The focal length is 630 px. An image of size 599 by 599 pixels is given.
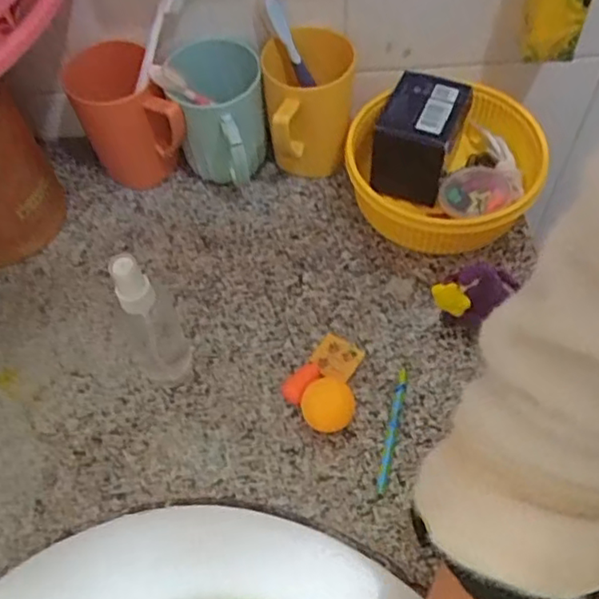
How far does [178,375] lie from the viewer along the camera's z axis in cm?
49.2

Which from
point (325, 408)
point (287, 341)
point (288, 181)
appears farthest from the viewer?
point (288, 181)

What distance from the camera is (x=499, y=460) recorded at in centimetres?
28.1

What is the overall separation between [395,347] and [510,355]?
0.220 metres

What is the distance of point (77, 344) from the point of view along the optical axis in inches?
20.33

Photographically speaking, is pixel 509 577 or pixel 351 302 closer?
pixel 509 577

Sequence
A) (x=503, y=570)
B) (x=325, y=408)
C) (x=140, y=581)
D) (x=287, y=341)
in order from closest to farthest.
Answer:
(x=503, y=570) → (x=140, y=581) → (x=325, y=408) → (x=287, y=341)

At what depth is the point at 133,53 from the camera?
540mm

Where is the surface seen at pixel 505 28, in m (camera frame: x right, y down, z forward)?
(0.182, -0.239, 0.554)

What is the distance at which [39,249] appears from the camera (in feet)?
1.821

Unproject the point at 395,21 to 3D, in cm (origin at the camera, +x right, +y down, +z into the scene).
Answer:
(8.0, -23.3, 52.6)

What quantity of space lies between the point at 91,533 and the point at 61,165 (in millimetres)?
351

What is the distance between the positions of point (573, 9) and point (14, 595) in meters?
0.577

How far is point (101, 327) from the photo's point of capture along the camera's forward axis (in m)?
0.523

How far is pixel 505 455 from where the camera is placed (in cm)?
28.0

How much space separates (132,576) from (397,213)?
32.7cm

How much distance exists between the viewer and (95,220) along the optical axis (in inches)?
22.68

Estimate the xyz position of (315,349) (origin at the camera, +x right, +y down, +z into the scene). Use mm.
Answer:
(13, 40, 501)

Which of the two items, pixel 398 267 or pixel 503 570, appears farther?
pixel 398 267

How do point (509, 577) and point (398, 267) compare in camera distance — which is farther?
point (398, 267)

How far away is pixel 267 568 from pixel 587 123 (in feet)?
1.718

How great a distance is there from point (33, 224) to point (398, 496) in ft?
1.213

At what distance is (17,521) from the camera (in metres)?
0.444
